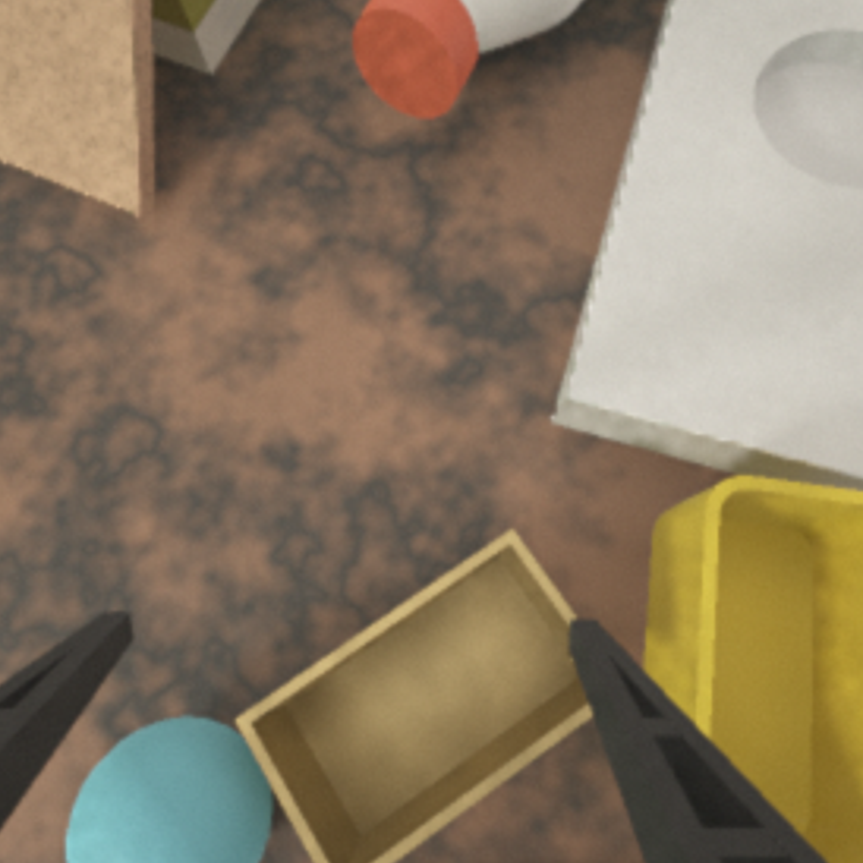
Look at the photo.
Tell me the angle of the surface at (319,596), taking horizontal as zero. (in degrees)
0
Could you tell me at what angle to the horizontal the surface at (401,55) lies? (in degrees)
90
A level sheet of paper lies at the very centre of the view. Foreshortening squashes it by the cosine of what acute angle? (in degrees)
18
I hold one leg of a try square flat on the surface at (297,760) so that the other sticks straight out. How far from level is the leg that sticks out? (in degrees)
1
